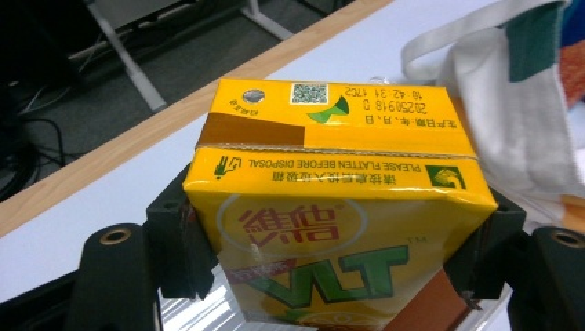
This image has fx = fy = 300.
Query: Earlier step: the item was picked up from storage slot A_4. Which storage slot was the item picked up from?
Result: Slot A_4.
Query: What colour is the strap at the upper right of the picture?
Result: The strap is white.
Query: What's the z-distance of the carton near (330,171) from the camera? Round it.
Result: 3 inches
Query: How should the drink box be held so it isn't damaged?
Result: Grip its sides gently, without crushing it.
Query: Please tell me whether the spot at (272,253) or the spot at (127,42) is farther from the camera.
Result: The spot at (127,42)
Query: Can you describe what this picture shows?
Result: A gripper holds a yellow drink carton with green and red lettering above a white table, with a white fabric item beside it and cables on the dark floor behind.
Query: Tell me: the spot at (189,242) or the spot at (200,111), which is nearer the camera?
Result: The spot at (189,242)
